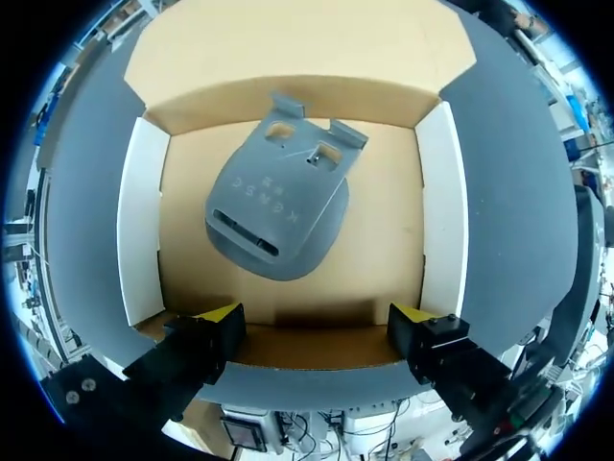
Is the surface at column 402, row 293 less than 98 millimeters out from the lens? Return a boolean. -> false
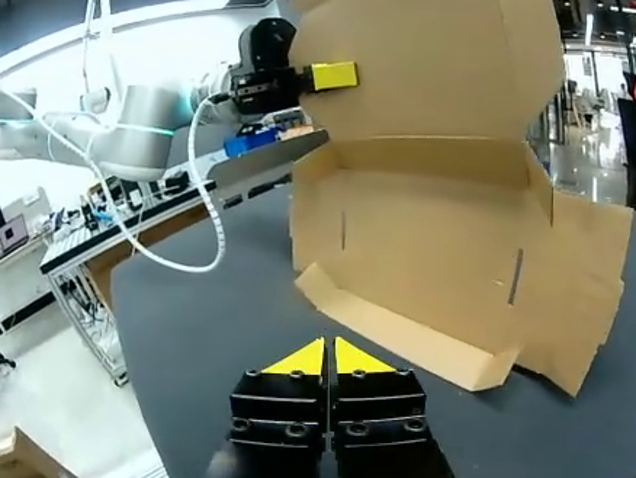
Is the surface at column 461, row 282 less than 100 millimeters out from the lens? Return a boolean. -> false
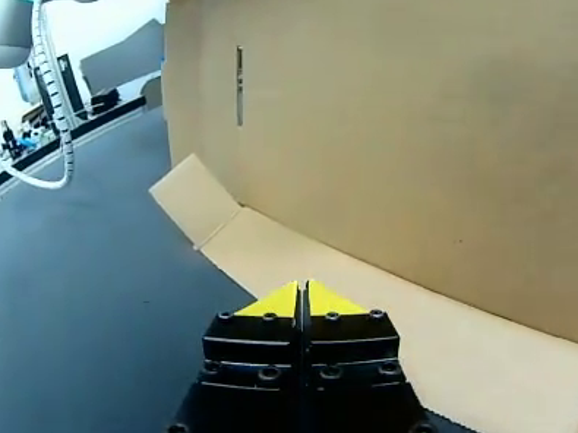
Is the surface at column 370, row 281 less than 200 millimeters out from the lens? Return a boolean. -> true
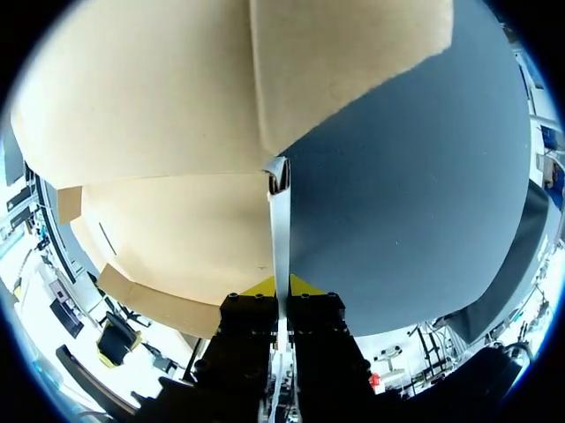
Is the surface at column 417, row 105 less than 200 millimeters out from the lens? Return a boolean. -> true
